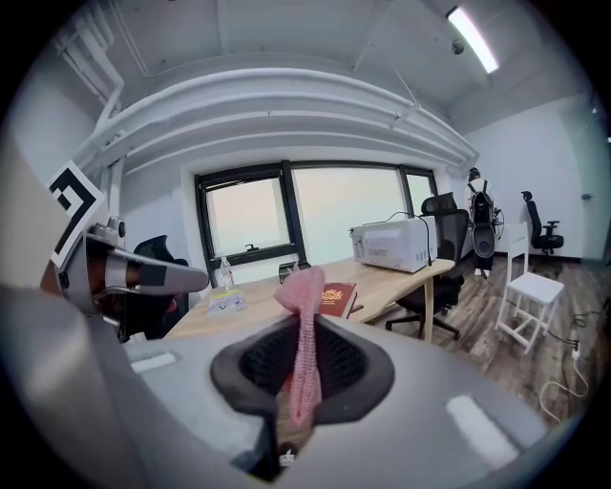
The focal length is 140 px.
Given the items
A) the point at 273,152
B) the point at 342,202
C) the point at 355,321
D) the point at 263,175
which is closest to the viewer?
the point at 355,321

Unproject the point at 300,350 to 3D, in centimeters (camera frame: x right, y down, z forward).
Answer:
(-0.5, 8.0, 9.3)

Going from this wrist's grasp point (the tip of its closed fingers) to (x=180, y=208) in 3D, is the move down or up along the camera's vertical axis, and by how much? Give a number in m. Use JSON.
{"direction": "up", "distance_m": 0.336}

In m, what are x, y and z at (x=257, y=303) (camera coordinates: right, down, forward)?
(-0.235, 0.279, 0.632)

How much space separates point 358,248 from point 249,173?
1233 mm

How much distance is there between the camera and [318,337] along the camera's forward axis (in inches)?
3.59

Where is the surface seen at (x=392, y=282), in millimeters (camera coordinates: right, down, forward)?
(383, 171, 578)

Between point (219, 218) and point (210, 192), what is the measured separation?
0.289 meters

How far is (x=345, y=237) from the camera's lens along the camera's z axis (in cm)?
165.3

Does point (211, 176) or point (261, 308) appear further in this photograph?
point (211, 176)

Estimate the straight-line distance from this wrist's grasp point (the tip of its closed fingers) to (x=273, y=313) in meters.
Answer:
0.477

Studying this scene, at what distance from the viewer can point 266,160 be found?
4.246ft

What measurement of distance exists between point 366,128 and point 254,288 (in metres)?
1.898

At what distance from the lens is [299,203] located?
1515 mm

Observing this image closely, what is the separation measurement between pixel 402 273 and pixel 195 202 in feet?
5.676

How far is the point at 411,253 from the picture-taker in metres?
0.576

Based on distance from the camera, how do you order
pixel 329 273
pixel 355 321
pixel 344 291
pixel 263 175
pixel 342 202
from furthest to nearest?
pixel 342 202 → pixel 263 175 → pixel 329 273 → pixel 344 291 → pixel 355 321

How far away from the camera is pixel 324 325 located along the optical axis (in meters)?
0.088

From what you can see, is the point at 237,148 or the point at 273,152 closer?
the point at 237,148

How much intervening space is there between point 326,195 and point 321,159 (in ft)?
1.364

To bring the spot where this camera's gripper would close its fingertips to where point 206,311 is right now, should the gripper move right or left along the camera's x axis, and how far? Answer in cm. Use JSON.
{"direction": "left", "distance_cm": 48.2}

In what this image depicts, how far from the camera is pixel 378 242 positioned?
0.714 metres

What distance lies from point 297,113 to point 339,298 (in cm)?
139.3

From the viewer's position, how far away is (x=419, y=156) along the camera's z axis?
1.581m

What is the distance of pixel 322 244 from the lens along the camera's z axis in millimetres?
1581

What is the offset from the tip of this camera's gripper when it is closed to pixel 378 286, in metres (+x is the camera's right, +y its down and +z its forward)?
(0.319, 0.131, 0.473)
